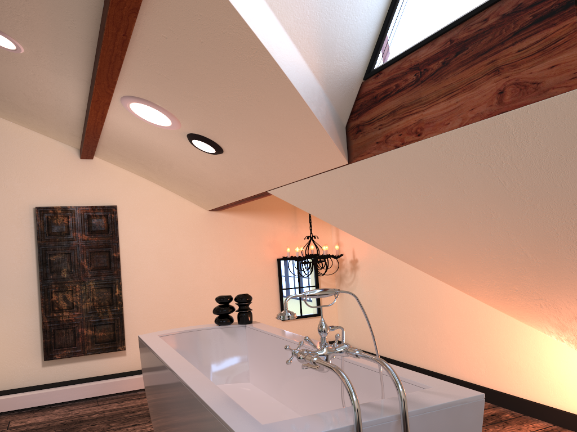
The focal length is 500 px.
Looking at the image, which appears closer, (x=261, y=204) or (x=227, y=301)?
(x=227, y=301)

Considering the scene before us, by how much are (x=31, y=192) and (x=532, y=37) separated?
396cm

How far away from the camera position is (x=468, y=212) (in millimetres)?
2063

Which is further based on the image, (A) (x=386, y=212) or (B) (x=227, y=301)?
(B) (x=227, y=301)

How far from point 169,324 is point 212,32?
329 cm

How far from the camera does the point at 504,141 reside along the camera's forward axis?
1677mm

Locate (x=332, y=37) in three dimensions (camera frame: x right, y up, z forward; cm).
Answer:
(18, 83, 209)

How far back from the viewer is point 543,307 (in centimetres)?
216

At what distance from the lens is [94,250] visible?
4322 millimetres

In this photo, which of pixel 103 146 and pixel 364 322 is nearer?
pixel 103 146

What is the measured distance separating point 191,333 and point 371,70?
202cm

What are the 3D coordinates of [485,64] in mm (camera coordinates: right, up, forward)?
(660, 575, 1669)

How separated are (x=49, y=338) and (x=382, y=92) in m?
3.44

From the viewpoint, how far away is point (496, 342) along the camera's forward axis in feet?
11.2

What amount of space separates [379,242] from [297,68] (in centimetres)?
115

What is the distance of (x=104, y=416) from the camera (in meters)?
3.68

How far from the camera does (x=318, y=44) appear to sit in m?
2.08

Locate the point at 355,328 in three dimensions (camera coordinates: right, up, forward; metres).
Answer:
(0.68, -0.94, 5.05)

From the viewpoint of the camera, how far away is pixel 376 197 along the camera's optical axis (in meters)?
2.49

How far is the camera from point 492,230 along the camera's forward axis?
204cm

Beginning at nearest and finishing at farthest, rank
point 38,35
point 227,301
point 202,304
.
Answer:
point 38,35
point 227,301
point 202,304

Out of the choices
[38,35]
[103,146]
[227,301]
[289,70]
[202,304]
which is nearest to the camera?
[289,70]

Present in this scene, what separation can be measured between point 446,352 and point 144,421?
2.30 m
